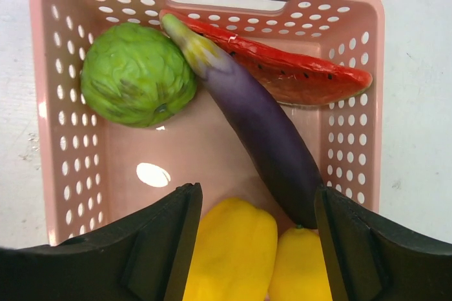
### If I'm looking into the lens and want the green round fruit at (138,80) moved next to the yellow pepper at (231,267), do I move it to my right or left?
left

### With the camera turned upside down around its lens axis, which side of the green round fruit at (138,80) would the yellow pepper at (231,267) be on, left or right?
left

